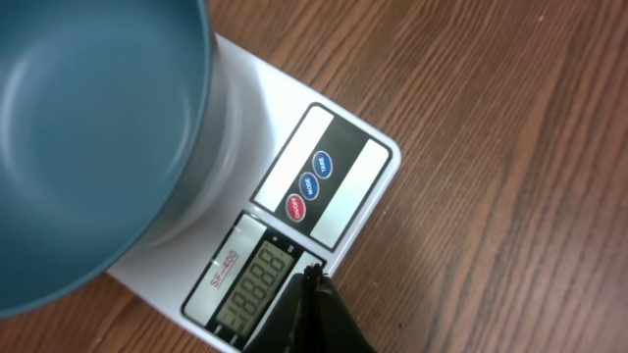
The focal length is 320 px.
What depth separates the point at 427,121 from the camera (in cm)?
19.8

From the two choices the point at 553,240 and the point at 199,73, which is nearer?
the point at 199,73

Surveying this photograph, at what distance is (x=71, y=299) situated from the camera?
204 mm

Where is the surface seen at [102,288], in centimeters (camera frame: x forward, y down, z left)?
(20.2, 7.2, 13.6)

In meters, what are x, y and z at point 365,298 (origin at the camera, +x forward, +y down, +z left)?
(0.190, 0.072, -0.030)

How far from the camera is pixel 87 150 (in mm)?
167

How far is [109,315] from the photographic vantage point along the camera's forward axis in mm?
200

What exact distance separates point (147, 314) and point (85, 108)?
128mm

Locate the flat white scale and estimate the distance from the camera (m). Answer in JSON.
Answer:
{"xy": [343, 191], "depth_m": 0.181}

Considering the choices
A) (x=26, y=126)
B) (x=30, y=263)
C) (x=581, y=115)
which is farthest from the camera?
(x=581, y=115)

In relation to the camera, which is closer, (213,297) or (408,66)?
(213,297)

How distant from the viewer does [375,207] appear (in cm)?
19.5

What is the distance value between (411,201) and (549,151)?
0.088 m

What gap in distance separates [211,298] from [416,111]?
6.48 inches

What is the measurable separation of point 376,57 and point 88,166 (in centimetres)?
17.8

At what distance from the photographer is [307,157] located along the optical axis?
18.2cm

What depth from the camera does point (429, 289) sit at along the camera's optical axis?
18.7cm

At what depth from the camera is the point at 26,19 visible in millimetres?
166
